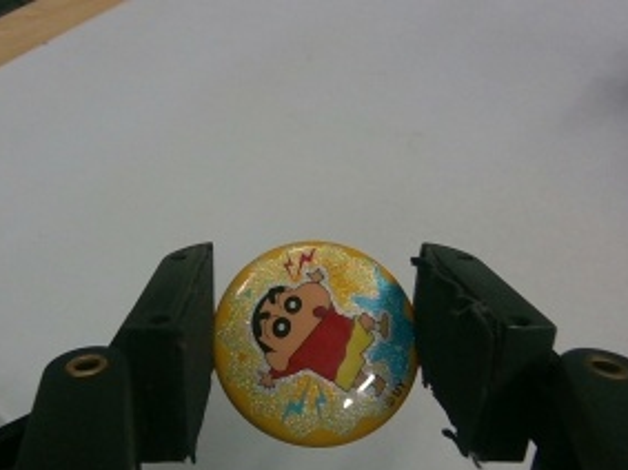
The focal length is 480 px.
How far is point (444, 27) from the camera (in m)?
0.335
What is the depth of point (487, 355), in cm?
7.1
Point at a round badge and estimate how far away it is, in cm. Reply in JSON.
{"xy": [314, 329], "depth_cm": 8.9}
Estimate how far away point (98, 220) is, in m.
0.237
